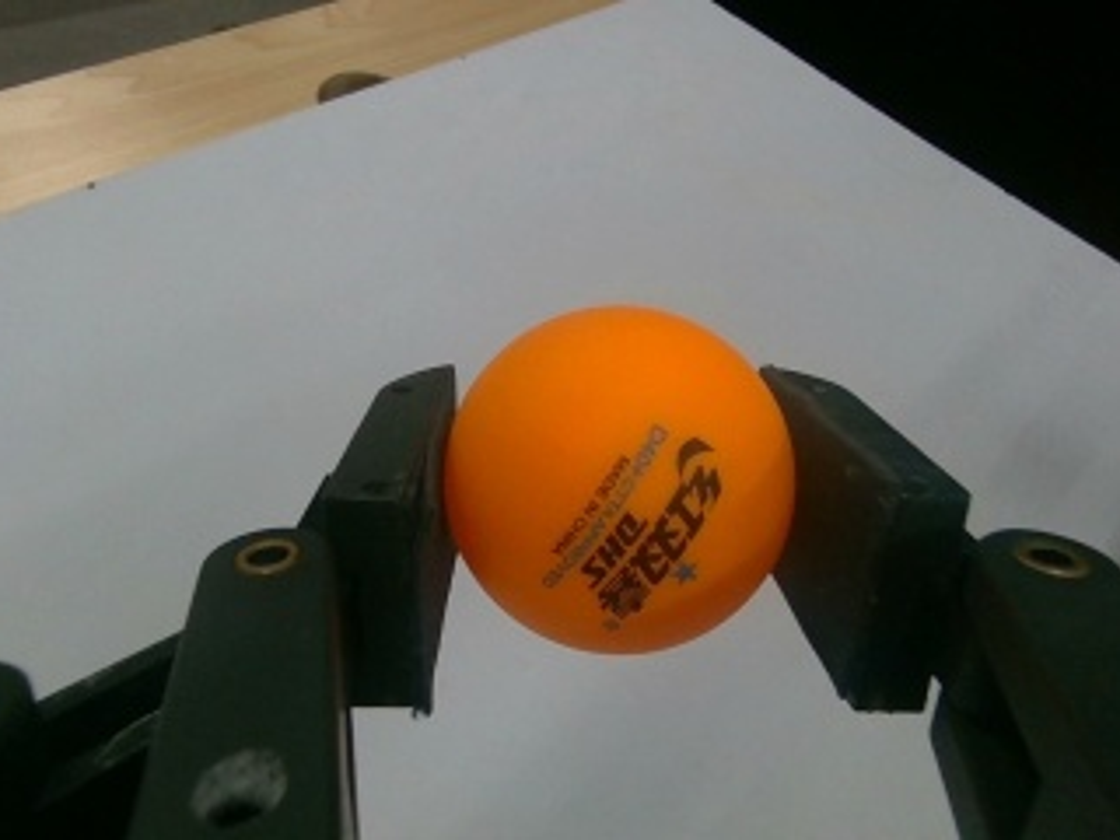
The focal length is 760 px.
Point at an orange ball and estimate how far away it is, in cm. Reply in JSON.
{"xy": [617, 446], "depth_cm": 8.1}
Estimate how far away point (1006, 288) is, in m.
0.379
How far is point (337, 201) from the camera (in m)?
0.323
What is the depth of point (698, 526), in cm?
8.2
